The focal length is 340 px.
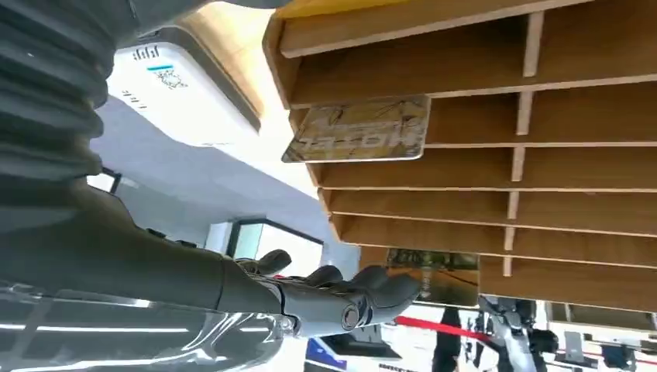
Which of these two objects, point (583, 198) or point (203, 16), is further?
point (203, 16)

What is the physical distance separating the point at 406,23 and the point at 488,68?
1.53 inches

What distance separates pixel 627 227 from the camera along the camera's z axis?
15.4 cm

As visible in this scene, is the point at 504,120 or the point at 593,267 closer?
the point at 504,120

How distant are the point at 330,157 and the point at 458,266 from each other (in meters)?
0.115

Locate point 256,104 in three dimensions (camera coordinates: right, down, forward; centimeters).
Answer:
(-6.7, -7.9, 31.0)

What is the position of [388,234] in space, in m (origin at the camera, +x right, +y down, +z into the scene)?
(0.039, 0.030, 0.221)

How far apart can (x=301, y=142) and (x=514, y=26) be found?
10.1 cm

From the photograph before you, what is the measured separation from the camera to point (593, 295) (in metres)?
0.193

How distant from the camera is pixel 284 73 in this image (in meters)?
0.159

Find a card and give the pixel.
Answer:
[359, 128]

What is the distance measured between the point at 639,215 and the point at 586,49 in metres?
0.087

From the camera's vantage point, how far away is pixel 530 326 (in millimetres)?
1722

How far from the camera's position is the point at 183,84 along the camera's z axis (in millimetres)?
251

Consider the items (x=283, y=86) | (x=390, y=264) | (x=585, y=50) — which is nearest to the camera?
(x=585, y=50)

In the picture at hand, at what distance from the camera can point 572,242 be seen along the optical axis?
18.0 centimetres

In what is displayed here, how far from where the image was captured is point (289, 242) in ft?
12.349

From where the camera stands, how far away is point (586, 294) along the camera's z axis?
194 millimetres
